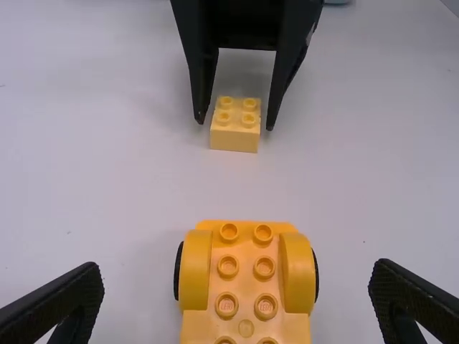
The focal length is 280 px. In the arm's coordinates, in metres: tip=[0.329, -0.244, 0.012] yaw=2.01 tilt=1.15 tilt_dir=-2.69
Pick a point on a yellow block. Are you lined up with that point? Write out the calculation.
Yellow block: at (260, 259)
Where the gripper would land if it went straight down: (238, 298)
Error right in the picture ≈ 0.010 m
Error up in the picture ≈ 0.016 m
Picture right, in the arm's axes = (cos(yaw), sin(yaw)) = (cos(2.01), sin(2.01)) = (-0.425, 0.905)
Picture up, in the arm's axes = (-sin(yaw), cos(yaw)) = (-0.905, -0.425)
Move = error right * picture right + error up * picture up = 0.010 * (-0.425, 0.905) + 0.016 * (-0.905, -0.425) = (-0.019, 0.002) m
New position = tip + move = (0.329, -0.244) + (-0.019, 0.002) = (0.310, -0.242) m
Length of the move = sqrt((-0.019)^2 + 0.002^2) = 0.019 m
Lined up (within 0.02 m)? 0.019 < 0.02, so yes
